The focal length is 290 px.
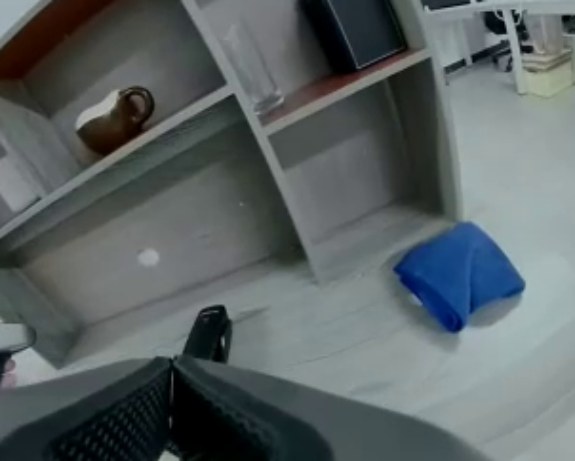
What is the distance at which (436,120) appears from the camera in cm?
42.2

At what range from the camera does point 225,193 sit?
0.52 metres

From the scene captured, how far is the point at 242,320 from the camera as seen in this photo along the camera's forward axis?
48.7 cm

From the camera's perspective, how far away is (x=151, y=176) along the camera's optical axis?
47.1cm

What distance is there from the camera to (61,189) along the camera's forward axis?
1.036ft

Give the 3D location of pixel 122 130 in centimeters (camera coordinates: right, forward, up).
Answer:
(-22.1, 34.1, 14.3)

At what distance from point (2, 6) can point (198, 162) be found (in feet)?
1.59

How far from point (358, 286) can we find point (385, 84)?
13.38 inches

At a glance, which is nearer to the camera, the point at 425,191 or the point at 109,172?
the point at 109,172

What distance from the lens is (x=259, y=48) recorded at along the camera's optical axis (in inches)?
16.17

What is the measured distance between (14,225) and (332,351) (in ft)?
1.73

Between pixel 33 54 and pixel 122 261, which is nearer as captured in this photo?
pixel 33 54

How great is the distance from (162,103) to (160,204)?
19.0cm

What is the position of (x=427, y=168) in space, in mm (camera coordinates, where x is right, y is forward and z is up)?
(250, 519, 104)

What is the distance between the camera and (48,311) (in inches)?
20.33

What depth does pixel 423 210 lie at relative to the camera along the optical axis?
557 mm

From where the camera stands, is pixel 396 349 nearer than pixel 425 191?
Yes

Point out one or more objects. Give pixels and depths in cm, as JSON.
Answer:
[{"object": "brown jug", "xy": [117, 119], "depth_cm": 32.8}]
